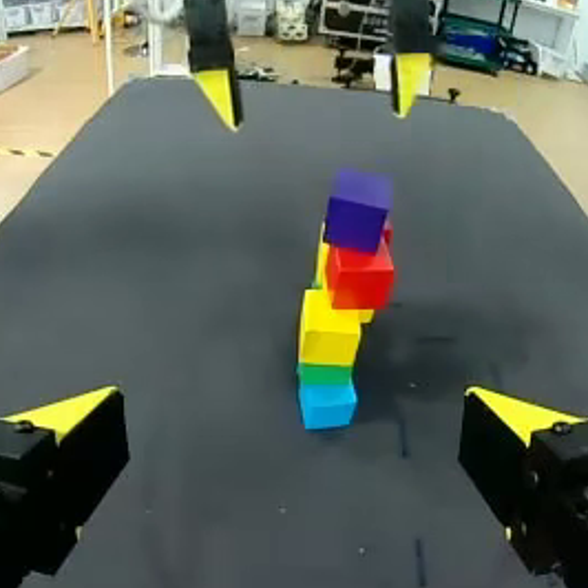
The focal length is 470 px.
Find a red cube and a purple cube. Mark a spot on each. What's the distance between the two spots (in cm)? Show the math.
Red cube: pixel (357, 279), depth ≈ 24.0 cm
Purple cube: pixel (363, 197), depth ≈ 23.4 cm
Difference in the image plane ≈ 4.2 cm
Depth difference = 24.0 - 23.4 = 0.6 cm
Straight-line distance = √(difference in the image plane² + depth difference²) = √(4.2² + 0.6²) = 4.2 cm
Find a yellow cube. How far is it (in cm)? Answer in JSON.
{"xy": [328, 330], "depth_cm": 24.2}
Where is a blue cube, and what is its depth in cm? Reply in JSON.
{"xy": [328, 403], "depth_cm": 27.0}
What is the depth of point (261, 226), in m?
0.452
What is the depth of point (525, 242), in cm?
47.3
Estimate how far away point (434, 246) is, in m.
0.454
